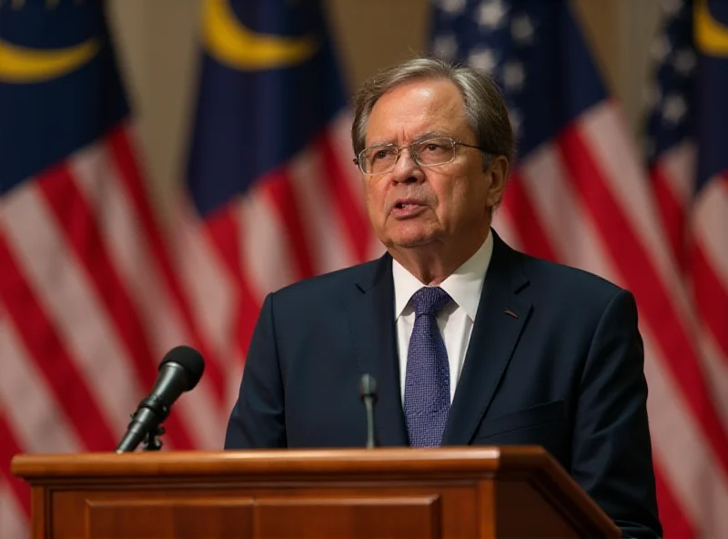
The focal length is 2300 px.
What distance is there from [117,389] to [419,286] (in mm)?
4235

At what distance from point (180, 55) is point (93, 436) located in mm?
2412

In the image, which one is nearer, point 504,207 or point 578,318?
point 578,318

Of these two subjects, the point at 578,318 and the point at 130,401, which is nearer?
the point at 578,318

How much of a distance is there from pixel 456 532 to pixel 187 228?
6767 millimetres

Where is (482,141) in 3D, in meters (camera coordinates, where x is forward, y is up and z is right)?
(5.71, 0.32, 0.30)

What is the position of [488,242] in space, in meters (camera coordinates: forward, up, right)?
(5.84, 0.07, 0.32)

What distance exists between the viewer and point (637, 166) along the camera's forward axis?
9719 mm

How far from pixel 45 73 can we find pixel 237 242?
46.0 inches

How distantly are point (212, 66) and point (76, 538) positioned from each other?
621 cm

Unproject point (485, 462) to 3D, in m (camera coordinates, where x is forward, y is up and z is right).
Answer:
(3.47, -0.29, 0.18)

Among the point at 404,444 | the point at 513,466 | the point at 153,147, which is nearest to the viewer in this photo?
the point at 513,466

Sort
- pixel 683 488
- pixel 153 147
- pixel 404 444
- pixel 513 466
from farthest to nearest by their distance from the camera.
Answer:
pixel 153 147 > pixel 683 488 > pixel 404 444 > pixel 513 466

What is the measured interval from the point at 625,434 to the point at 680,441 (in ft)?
14.7

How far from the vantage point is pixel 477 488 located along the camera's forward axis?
3.53 meters

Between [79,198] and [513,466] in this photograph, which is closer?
[513,466]

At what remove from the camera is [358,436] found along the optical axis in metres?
5.22

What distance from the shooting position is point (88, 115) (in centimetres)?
970

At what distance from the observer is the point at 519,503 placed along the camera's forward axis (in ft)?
12.2

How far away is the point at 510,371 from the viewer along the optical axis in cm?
526

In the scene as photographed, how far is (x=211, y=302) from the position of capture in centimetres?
1006

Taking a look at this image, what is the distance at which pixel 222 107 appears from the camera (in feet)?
32.7

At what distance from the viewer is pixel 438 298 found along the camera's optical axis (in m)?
5.53
